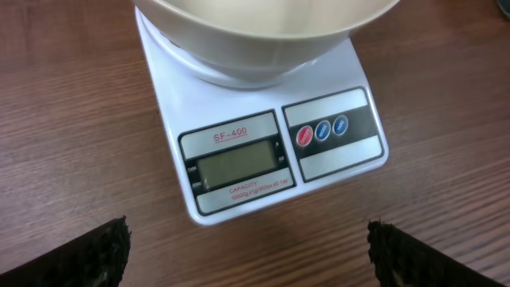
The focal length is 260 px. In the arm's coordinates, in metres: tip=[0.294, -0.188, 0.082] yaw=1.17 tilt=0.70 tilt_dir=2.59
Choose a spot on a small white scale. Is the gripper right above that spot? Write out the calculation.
Small white scale: pixel (268, 143)
Where the gripper would land: (237, 221)
Error right in the image ≈ 0.019 m
Error up in the image ≈ 0.053 m
Image right, in the arm's axes = (cos(yaw), sin(yaw)) = (cos(1.17), sin(1.17)) = (0.390, 0.921)
Image up, in the arm's axes = (-sin(yaw), cos(yaw)) = (-0.921, 0.390)
Move = error right × image right + error up × image up = 0.019 × (0.390, 0.921) + 0.053 × (-0.921, 0.390) = (-0.041, 0.038) m
Goal = tip + move = (0.294, -0.188) + (-0.041, 0.038) = (0.253, -0.150) m
Distance to move = √((-0.041)² + 0.038²) = 0.056 m
Lined up (within 0.02 m)? 0.056 ≥ 0.02, so no
